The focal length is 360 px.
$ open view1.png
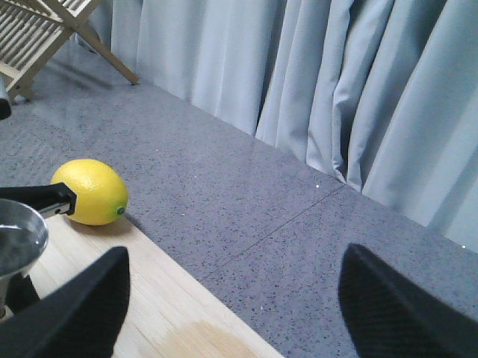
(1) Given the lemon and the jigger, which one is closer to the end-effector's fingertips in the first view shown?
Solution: the jigger
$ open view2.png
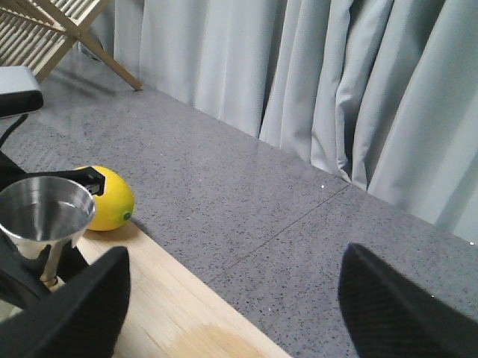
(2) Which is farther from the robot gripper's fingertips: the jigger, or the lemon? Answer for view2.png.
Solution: the lemon
